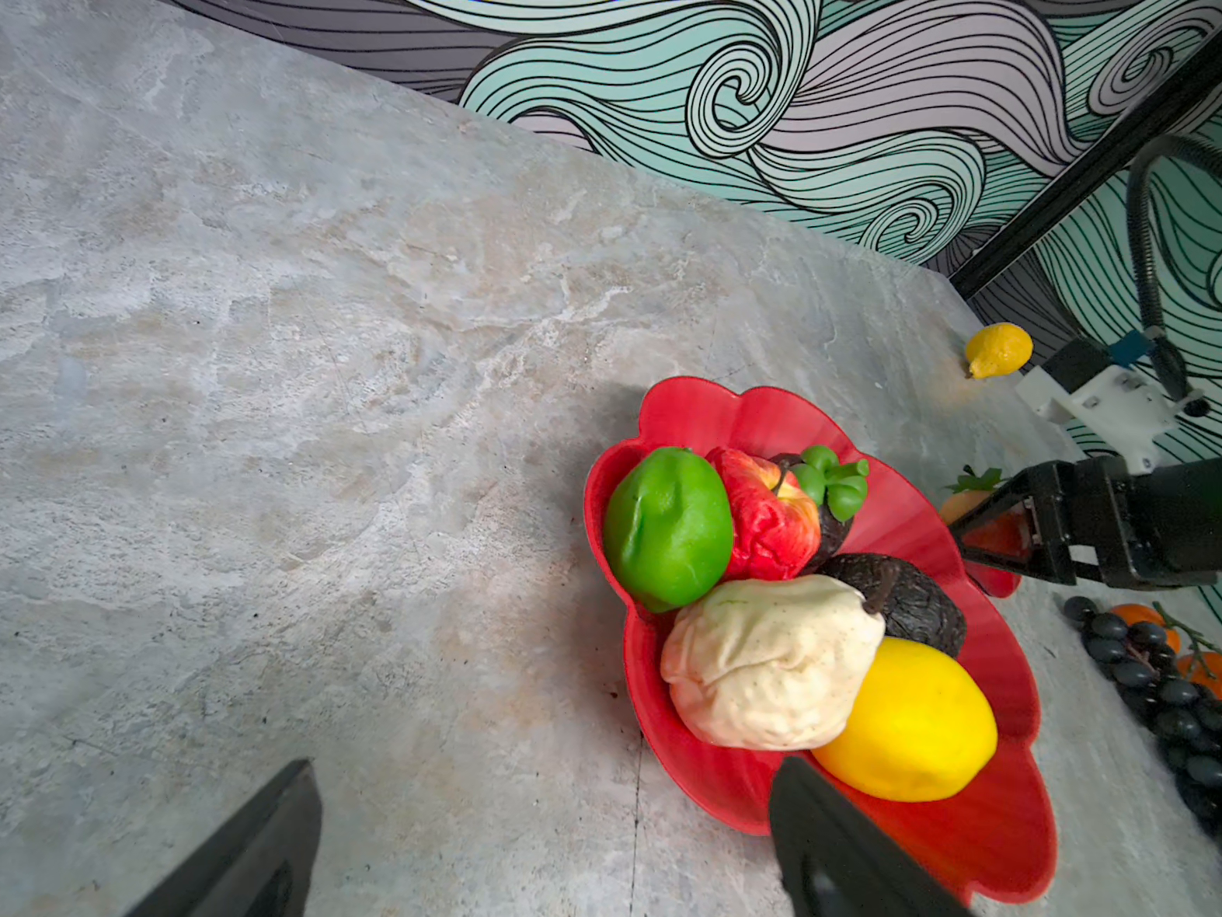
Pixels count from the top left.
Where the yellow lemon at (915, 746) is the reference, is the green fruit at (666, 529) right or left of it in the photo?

left

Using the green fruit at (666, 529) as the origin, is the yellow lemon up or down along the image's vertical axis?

down

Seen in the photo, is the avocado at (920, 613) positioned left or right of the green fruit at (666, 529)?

right

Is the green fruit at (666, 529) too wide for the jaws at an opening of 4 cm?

yes

